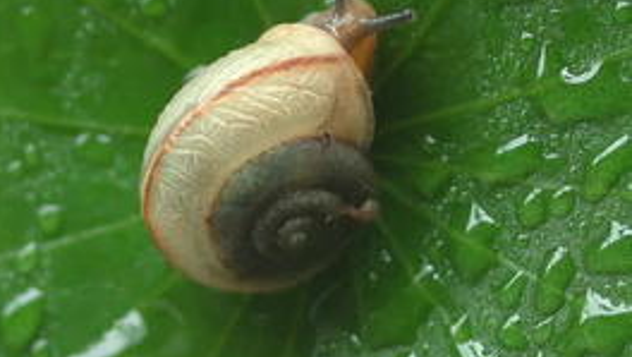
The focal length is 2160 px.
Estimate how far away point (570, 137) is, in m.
0.106
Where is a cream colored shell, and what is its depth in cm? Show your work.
Pixel: (242, 132)
Edge pixels: (149, 228), (336, 39)
Size in pixels = sqrt((336 - 149)**2 + (228 - 39)**2) = 266 px
Real size ~ 1.3 cm
Depth = focal length * real size / size in pixels = 2160 * 1.3 / 266 = 10.6 cm
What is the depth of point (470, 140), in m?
0.109
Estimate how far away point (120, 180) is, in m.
0.117
